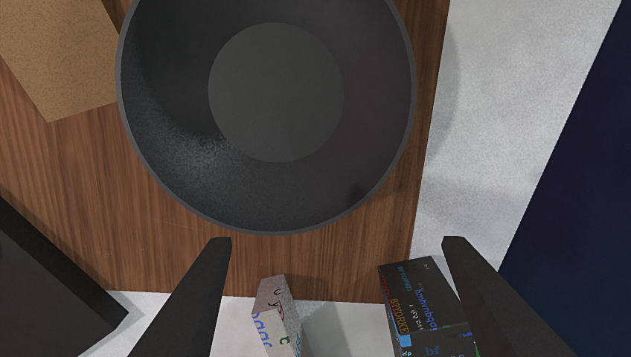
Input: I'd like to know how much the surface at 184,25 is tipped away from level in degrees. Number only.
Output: 49
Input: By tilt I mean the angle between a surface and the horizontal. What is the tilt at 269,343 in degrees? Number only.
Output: 0
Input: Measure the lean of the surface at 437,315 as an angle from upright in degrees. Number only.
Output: 0
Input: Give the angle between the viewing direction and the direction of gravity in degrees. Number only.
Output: 17
